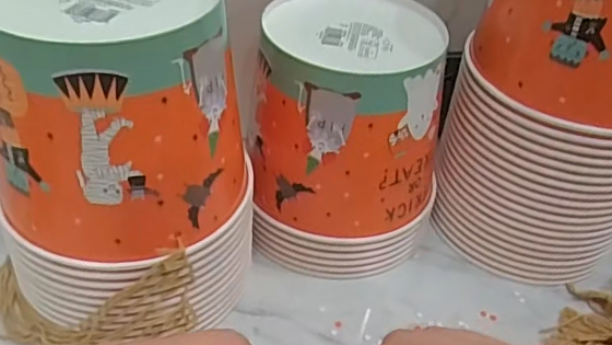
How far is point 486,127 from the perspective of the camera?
44.5 centimetres

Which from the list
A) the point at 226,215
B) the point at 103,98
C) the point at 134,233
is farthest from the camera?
the point at 226,215

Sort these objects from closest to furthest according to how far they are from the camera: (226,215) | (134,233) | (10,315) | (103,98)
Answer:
1. (103,98)
2. (134,233)
3. (226,215)
4. (10,315)

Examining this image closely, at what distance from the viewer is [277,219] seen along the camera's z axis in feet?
1.514

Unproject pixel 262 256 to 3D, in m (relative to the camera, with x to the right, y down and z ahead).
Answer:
(-0.034, 0.067, 0.487)

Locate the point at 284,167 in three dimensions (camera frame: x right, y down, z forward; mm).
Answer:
(-15, -4, 436)

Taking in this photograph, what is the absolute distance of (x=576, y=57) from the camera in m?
0.376

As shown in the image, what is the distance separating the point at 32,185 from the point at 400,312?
10.64 inches

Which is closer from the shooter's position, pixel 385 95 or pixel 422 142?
pixel 385 95

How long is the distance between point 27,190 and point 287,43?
184 millimetres

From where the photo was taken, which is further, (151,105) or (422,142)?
(422,142)

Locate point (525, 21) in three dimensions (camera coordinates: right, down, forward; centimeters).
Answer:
(14.2, -9.7, 39.4)

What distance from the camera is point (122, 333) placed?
38.7 cm

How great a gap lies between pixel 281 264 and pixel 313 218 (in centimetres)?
5.8

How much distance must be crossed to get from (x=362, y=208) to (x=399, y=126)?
68mm

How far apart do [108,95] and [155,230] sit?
8.7 centimetres

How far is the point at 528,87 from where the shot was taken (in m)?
0.404

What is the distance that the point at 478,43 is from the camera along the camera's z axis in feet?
1.459

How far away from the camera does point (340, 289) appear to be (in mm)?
472

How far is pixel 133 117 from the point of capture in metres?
0.309

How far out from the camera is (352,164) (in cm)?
41.7

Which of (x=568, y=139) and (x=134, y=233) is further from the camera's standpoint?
(x=568, y=139)

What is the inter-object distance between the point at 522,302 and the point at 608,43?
21.0 cm
